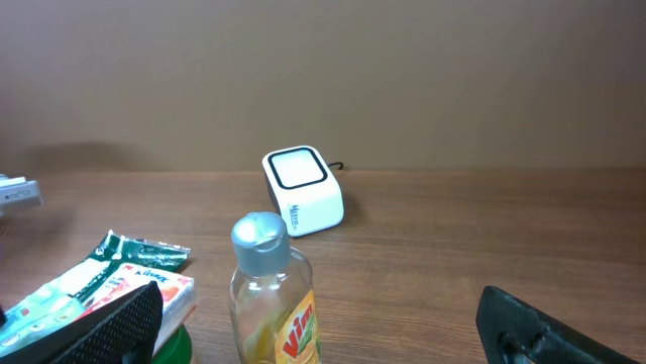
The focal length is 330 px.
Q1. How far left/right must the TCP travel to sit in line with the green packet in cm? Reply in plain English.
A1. The sideways correction needed to align the end effector with the green packet is 26.6 cm left.

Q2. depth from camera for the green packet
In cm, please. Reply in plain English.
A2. The camera's distance to the green packet comes out to 33.3 cm.

